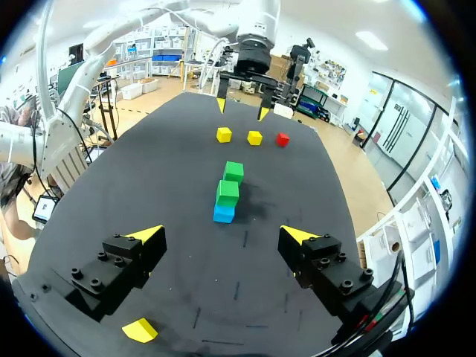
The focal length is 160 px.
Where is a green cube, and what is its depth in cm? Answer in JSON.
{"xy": [227, 191], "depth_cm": 23.5}
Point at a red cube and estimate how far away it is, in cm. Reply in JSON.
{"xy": [281, 139], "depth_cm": 46.8}
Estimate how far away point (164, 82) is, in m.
3.178
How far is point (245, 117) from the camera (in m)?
0.575
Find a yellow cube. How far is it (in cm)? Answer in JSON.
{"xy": [255, 137], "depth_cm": 43.3}
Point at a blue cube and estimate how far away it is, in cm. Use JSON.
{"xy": [224, 215], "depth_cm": 24.4}
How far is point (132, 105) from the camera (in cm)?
211.5
